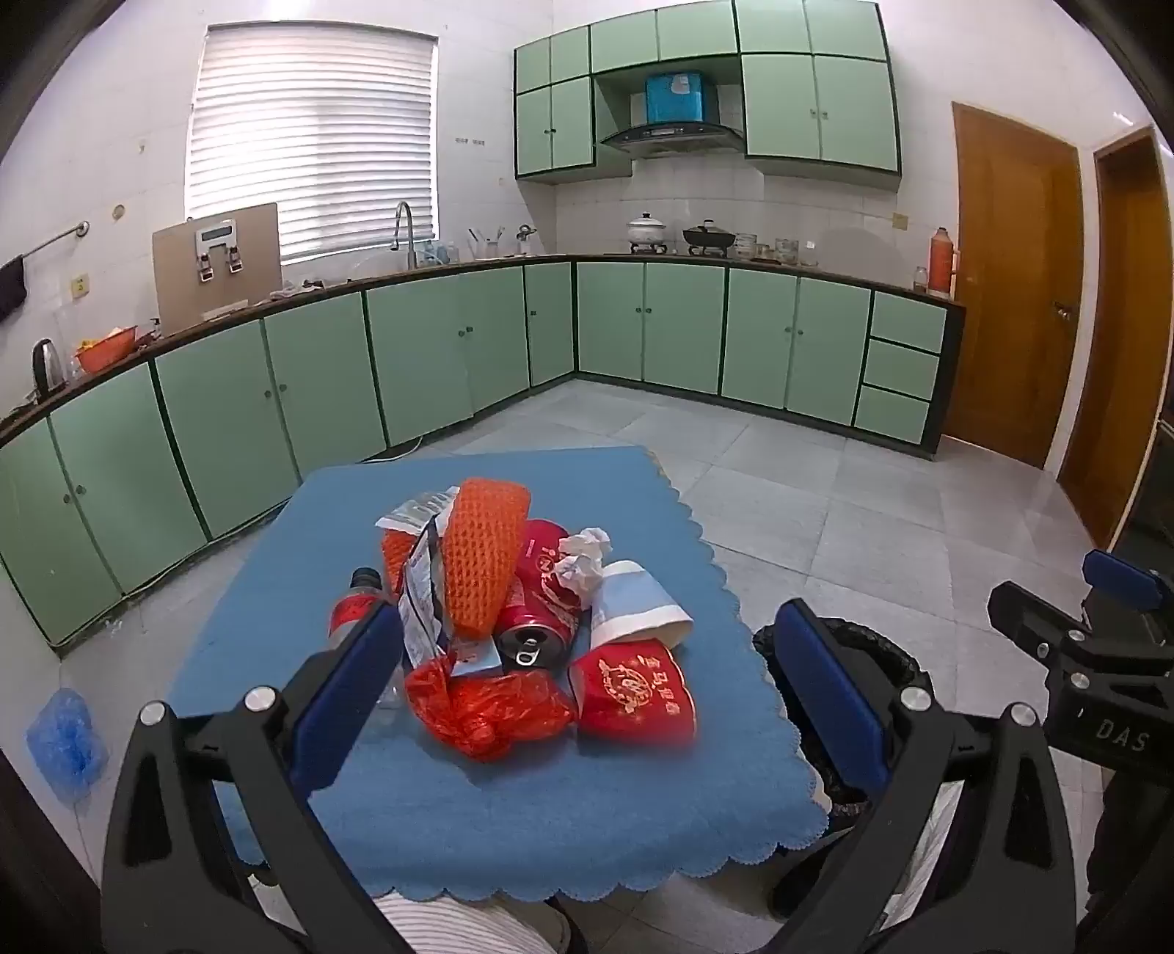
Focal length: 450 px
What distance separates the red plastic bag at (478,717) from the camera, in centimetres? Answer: about 24.6 cm
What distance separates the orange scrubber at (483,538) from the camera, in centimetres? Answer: about 33.4 cm
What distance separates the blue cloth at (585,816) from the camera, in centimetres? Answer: about 22.7 cm
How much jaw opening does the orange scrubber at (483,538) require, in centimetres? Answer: about 5.9 cm
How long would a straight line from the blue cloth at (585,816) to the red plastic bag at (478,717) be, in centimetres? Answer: about 9.4 cm
